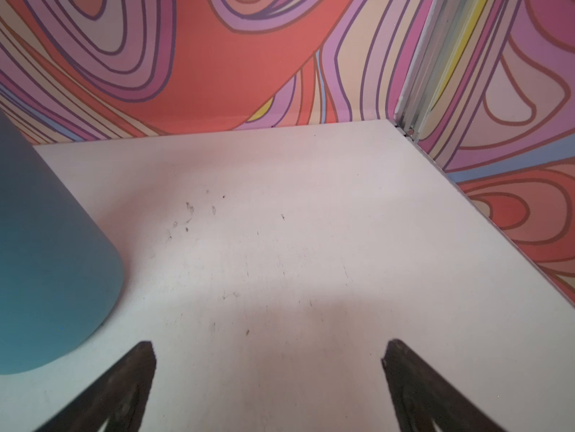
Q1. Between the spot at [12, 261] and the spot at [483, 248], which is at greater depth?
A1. Of the spot at [12, 261] and the spot at [483, 248], the one sitting further away is the spot at [483, 248].

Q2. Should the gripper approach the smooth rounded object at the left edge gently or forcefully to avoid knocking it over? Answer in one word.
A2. Gently

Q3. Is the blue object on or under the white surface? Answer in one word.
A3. On

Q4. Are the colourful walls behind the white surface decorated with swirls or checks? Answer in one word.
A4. Swirls

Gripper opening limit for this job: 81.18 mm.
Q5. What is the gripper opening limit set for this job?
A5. 81.18 mm

